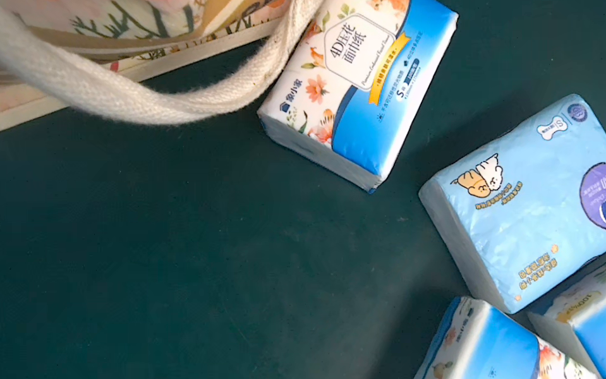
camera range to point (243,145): 33.7 cm
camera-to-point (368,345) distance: 32.0 cm
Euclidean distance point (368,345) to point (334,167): 12.3 cm
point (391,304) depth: 32.2 cm
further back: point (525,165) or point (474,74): point (474,74)
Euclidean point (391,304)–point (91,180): 23.2 cm
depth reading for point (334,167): 31.1 cm
